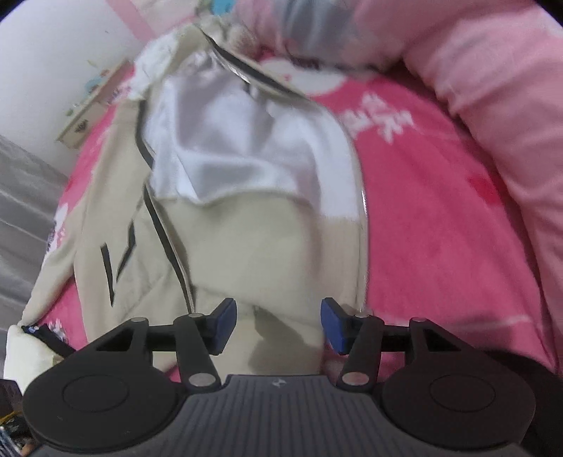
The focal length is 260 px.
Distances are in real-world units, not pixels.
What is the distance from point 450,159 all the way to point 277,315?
19.1 cm

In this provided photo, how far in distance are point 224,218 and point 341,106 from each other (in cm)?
17.3

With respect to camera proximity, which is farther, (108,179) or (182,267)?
(108,179)

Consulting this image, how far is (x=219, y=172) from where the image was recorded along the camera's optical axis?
225 millimetres

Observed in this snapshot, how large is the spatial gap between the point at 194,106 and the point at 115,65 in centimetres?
143.1

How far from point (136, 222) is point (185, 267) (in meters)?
0.139

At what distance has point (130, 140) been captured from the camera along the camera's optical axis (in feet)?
1.348

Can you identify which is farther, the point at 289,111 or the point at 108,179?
the point at 108,179

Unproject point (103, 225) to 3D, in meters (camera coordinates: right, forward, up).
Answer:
(-0.302, 0.373, 0.028)

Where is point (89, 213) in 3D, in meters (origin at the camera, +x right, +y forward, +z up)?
(-0.353, 0.391, 0.052)

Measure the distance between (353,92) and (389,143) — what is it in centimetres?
9.3

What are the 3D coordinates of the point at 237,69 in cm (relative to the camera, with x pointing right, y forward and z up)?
(-6.0, 29.8, 23.4)

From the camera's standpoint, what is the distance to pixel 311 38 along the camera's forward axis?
26.8cm

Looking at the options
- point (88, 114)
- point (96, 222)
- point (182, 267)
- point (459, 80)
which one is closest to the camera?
point (459, 80)

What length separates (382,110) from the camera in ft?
0.752

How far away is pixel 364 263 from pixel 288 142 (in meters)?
0.143

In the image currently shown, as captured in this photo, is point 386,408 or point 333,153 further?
point 333,153

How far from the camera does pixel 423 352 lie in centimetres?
6.3

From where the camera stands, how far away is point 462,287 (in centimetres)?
15.1

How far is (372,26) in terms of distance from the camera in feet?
0.623

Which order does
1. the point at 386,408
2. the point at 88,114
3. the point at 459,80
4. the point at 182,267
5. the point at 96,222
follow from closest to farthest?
the point at 386,408
the point at 459,80
the point at 182,267
the point at 96,222
the point at 88,114

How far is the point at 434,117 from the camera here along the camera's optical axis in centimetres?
19.6

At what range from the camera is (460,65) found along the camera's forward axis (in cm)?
14.3
